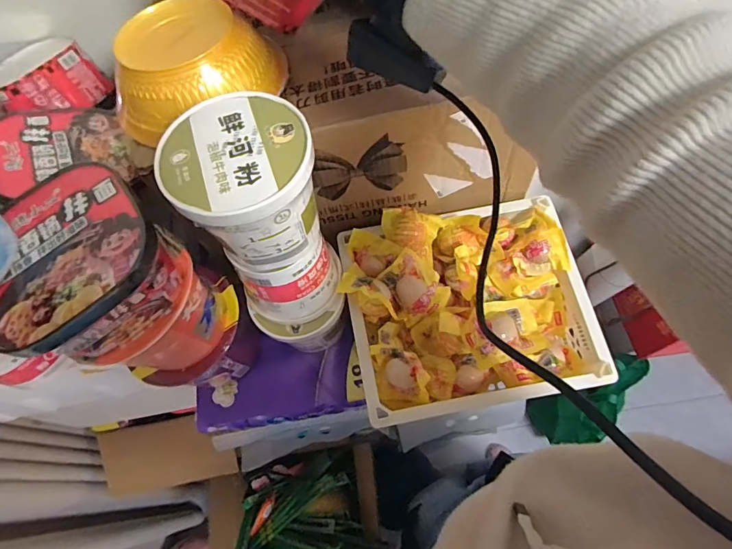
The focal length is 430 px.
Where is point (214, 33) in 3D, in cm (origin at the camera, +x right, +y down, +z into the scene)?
(-14.9, -23.7, 42.2)

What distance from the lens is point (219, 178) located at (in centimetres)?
30.8

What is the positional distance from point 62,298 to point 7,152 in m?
0.242

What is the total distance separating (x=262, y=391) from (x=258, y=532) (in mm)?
575

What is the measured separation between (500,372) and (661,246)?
356 mm

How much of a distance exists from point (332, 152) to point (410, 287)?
0.177 metres

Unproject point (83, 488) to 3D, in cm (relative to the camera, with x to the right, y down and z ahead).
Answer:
(-54.8, 41.6, 83.2)

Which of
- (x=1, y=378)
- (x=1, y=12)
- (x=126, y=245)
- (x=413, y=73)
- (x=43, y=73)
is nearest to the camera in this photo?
(x=413, y=73)

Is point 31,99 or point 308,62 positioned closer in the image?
point 308,62

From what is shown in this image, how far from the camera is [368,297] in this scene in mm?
474

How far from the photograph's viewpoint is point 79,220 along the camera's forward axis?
0.355m

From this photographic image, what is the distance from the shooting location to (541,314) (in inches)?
20.42

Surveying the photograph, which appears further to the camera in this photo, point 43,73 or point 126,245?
point 43,73

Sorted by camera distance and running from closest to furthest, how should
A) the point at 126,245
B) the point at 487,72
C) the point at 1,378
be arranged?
the point at 487,72 → the point at 126,245 → the point at 1,378

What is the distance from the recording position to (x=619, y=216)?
192 mm

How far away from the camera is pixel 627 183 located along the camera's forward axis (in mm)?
179

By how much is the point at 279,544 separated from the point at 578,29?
1046 millimetres

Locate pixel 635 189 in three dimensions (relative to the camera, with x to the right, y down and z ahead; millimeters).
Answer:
(113, -36, 180)

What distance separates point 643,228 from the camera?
186 mm

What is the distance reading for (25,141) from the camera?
1.528 ft

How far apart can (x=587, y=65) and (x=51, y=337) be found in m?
0.392

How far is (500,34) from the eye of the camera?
0.214 meters

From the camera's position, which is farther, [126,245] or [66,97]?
[66,97]
